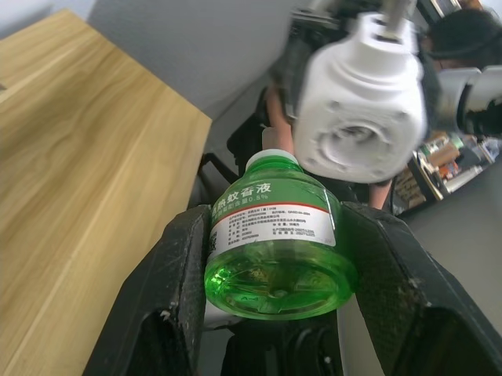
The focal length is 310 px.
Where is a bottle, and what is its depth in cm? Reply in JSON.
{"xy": [274, 244], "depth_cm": 7.3}
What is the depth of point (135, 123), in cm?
50.3
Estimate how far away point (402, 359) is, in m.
0.063
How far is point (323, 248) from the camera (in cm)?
7.4
